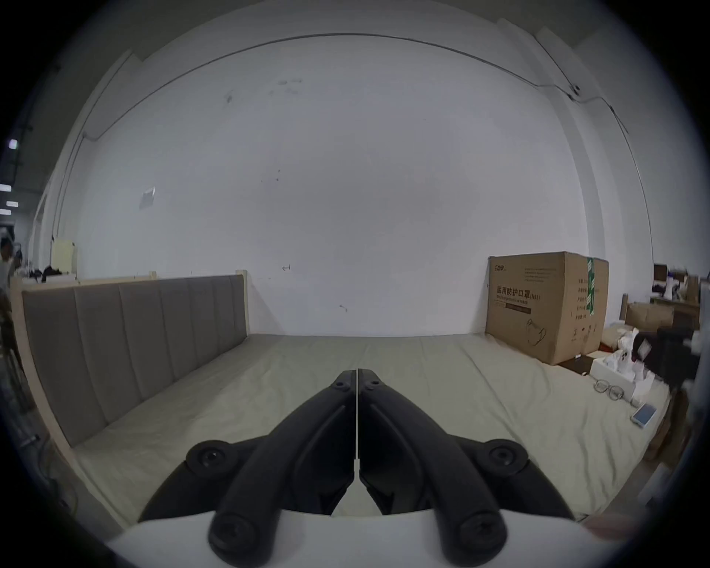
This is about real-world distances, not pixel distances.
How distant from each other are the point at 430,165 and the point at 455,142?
30.2 centimetres

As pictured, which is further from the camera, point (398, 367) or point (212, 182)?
point (212, 182)

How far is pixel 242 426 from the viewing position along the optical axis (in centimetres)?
38.6

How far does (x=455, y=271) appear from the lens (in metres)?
1.173

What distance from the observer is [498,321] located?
3.487 feet

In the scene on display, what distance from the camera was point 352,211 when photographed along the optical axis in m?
1.142

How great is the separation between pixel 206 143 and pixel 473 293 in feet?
7.178

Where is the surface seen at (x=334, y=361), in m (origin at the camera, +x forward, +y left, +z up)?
(0.829, 0.088, -0.317)

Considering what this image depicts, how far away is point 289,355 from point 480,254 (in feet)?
4.036

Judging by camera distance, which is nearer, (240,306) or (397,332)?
(240,306)

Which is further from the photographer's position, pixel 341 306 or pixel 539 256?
pixel 341 306

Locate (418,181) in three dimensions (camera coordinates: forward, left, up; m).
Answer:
(1.131, -0.379, 0.625)

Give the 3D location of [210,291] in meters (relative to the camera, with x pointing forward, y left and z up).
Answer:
(0.783, 0.633, -0.031)

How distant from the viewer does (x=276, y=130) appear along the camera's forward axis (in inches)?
43.21

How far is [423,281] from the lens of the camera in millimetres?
1174

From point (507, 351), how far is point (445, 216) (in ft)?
2.742

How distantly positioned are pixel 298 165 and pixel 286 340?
1031 millimetres

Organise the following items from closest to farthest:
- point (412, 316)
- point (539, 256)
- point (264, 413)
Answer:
point (264, 413) → point (539, 256) → point (412, 316)

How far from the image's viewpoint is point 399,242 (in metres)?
1.157

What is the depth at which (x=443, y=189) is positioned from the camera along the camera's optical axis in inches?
44.67

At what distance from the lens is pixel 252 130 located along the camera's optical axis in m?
1.093

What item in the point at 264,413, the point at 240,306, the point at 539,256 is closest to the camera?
the point at 264,413

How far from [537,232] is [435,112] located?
1.150 meters
